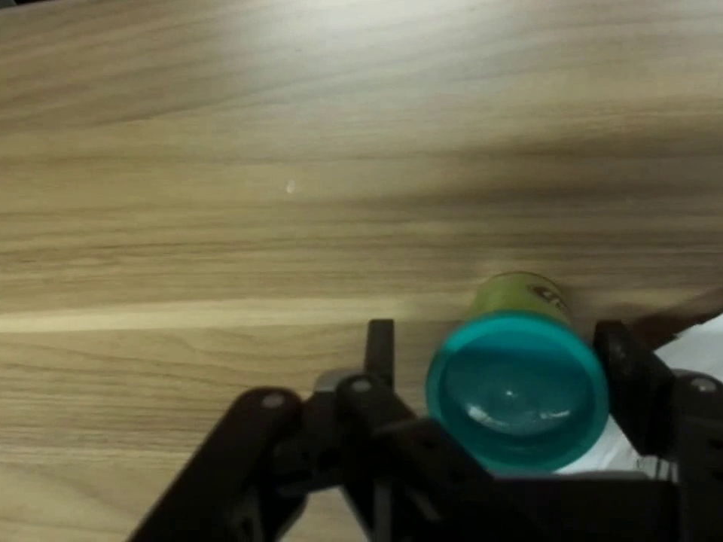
Is the camera closer to the spot at pixel (138, 181) than to the teal-lidded Play-Doh tub seen at (517, 400)?
No.
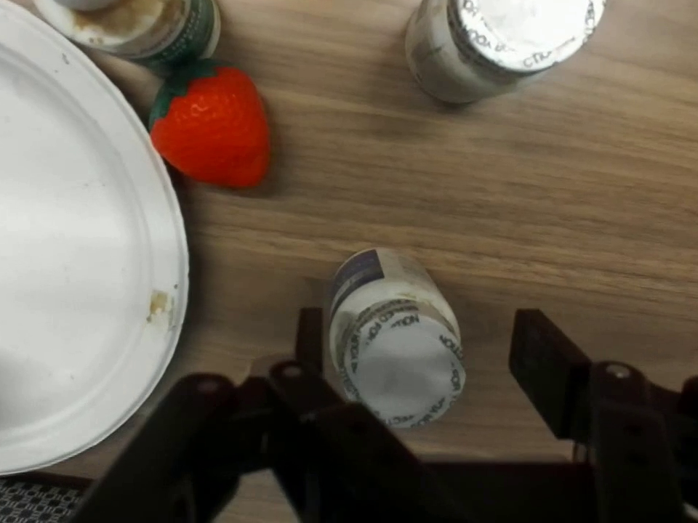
Is the camera closer to the white bottle seen at (402, 367) than to the spot at pixel (90, 423)?
Yes.
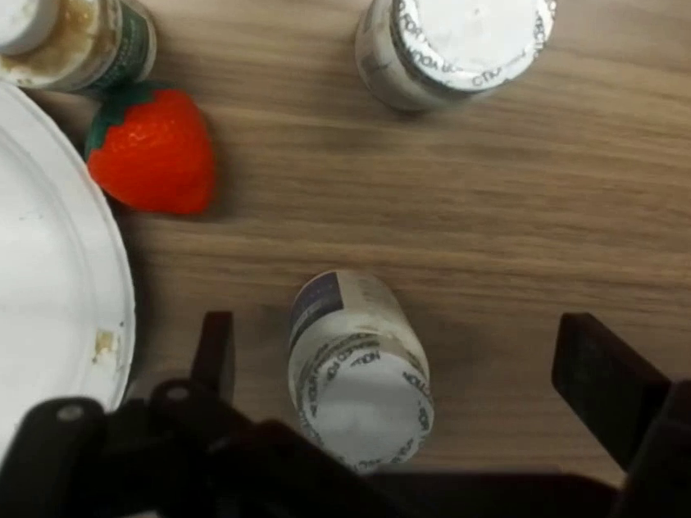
Is the camera closer to the spot at pixel (121, 291) than to the toy strawberry seen at (158, 152)?
No.
